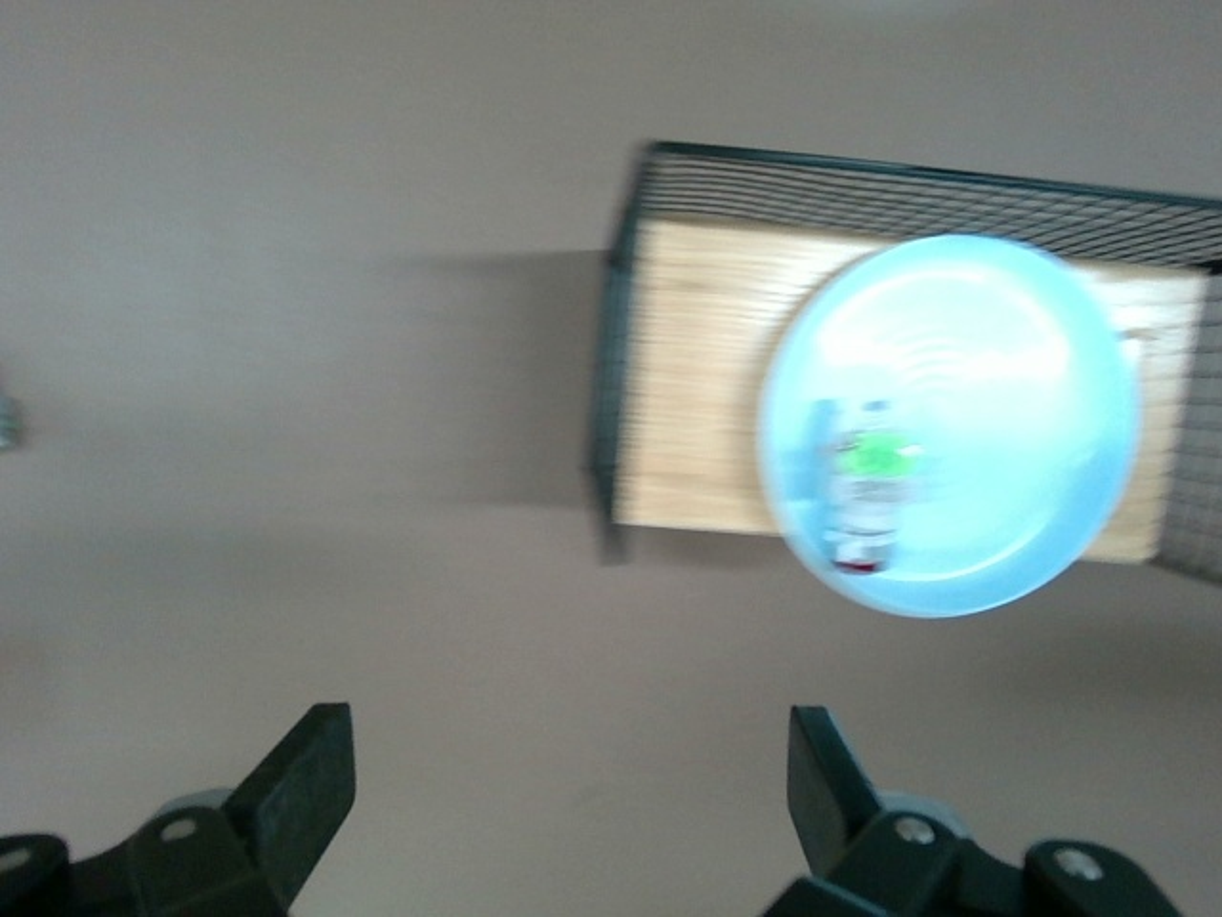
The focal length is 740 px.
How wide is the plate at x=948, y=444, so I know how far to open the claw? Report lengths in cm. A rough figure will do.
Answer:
19 cm
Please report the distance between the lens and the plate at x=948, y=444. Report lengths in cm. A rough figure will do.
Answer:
37 cm
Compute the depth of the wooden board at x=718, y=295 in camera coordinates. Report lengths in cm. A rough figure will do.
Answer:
36 cm
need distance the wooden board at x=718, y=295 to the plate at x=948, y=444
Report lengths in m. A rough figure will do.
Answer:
0.14 m
